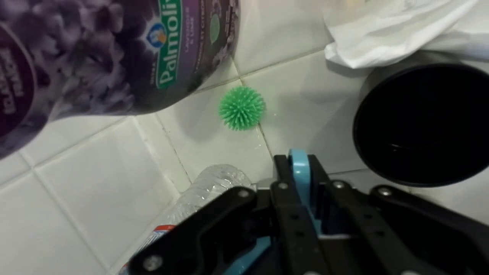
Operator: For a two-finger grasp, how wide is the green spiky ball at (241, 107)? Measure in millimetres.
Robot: Looks like 37 mm.
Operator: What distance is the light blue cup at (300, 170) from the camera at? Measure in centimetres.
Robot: Close to 15.0 cm.
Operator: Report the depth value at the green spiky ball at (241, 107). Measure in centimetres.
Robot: Roughly 23.4 cm from the viewpoint.
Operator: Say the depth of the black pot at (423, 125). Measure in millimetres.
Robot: The black pot at (423, 125) sits about 203 mm away.
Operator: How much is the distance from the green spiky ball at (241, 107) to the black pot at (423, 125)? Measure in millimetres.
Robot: I get 137 mm.
